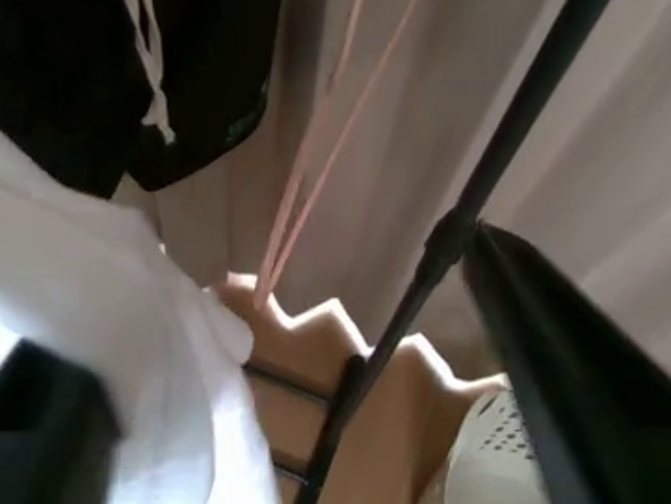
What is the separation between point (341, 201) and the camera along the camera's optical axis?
96.6 cm

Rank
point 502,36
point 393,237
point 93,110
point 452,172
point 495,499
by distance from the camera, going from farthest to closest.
point 495,499, point 393,237, point 452,172, point 502,36, point 93,110

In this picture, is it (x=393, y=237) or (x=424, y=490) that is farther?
(x=424, y=490)

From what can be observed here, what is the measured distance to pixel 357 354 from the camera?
130.9 centimetres

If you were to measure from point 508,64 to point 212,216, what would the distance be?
1.944ft

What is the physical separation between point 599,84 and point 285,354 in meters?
0.81

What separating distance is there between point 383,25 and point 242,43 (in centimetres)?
16.1

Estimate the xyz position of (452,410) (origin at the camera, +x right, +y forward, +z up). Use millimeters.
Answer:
(243, 1291, -331)

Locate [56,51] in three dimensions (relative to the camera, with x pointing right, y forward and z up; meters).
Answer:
(-0.198, 0.414, 0.143)

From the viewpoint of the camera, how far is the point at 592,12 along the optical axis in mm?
329

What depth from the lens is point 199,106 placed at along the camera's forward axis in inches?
24.72

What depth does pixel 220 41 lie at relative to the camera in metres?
0.57

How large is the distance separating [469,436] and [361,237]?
0.39 metres

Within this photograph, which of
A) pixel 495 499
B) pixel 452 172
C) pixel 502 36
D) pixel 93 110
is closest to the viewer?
pixel 93 110

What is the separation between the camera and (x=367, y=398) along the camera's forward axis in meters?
1.27

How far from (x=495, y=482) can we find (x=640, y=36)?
2.803 feet

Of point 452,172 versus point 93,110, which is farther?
point 452,172

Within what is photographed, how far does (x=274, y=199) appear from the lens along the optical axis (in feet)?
3.30

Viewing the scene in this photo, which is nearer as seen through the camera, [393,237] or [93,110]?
[93,110]

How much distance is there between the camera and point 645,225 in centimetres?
75.9

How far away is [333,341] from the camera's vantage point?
132.0 cm

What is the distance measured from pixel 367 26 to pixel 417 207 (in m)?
0.29

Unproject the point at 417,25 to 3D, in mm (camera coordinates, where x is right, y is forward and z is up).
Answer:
(91, 699, 255)
